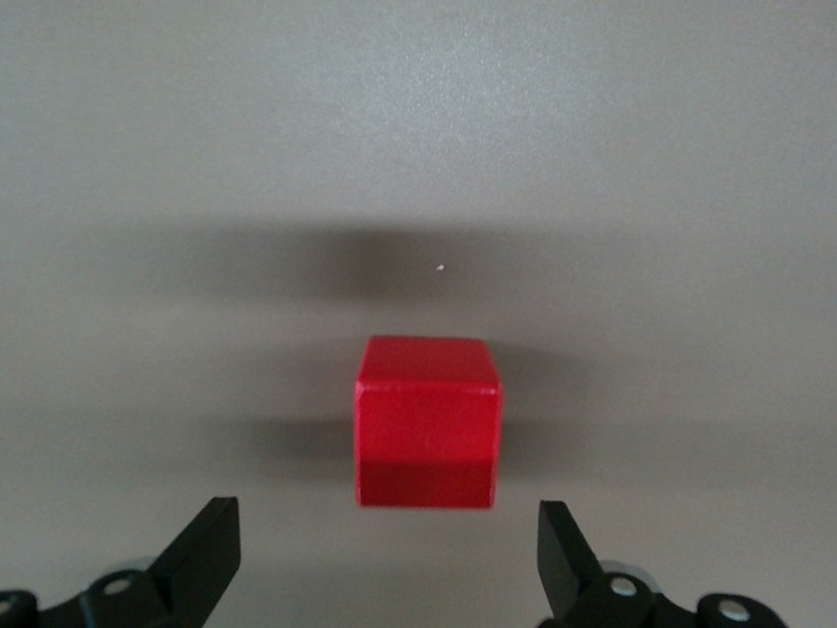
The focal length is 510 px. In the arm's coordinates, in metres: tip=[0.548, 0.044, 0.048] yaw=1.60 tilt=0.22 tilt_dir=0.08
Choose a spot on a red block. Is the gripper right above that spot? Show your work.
Red block: at (428, 393)
Spot straight below the gripper: (392, 487)
Gap right in the picture ~ 0.013 m
Gap up in the picture ~ 0.035 m
Picture right, in the arm's axes = (cos(yaw), sin(yaw)) = (cos(1.60), sin(1.60)) = (-0.029, 1.000)
Picture up, in the arm's axes = (-sin(yaw), cos(yaw)) = (-1.000, -0.029)
Move = gap right * picture right + gap up * picture up = 0.013 * (-0.029, 1.000) + 0.035 * (-1.000, -0.029) = (-0.035, 0.012) m
Goal = tip + move = (0.548, 0.044) + (-0.035, 0.012) = (0.513, 0.056) m
Distance to move = sqrt((-0.035)**2 + 0.012**2) = 0.037 m
Lined up (within 0.02 m)? 0.037 >= 0.02, so no
